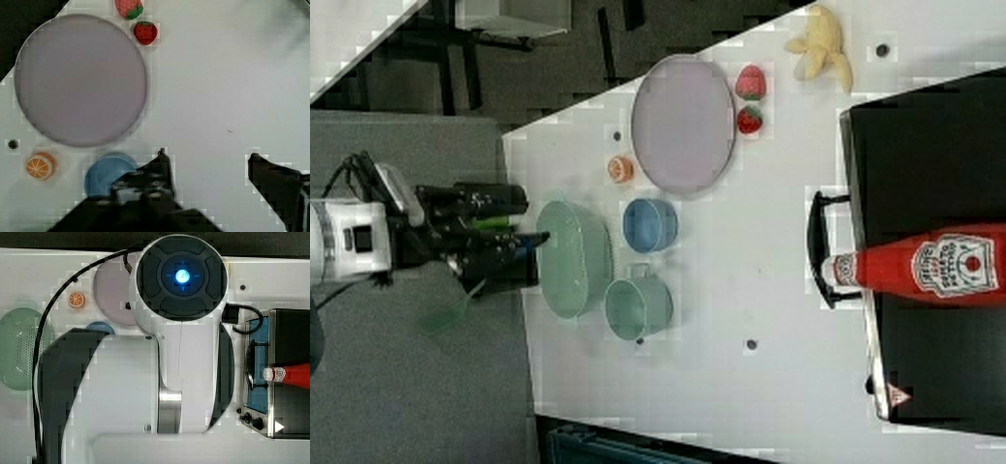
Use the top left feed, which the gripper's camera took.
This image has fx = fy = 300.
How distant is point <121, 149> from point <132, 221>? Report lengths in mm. 449 mm.
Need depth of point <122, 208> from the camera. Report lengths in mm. 109 mm.
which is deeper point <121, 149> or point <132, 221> Point <121, 149>.
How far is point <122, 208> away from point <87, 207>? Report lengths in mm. 13 mm.
